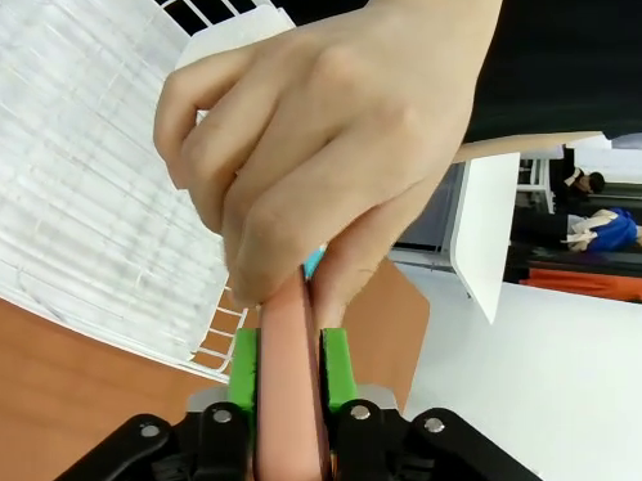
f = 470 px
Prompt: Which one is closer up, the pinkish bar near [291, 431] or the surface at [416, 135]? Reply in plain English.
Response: Measured from the camera, the closer of the pinkish bar near [291, 431] and the surface at [416, 135] is the pinkish bar near [291, 431].

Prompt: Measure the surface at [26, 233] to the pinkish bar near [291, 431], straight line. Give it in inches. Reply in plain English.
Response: The estimated distance from the pinkish bar near [291, 431] to the surface at [26, 233] is 13.4 inches.

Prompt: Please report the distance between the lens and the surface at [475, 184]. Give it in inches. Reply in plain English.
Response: The z-distance from the camera to the surface at [475, 184] is 48.7 inches.

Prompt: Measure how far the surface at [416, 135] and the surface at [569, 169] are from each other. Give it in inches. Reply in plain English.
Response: Measured point to point, the surface at [416, 135] and the surface at [569, 169] are 173.4 inches apart.

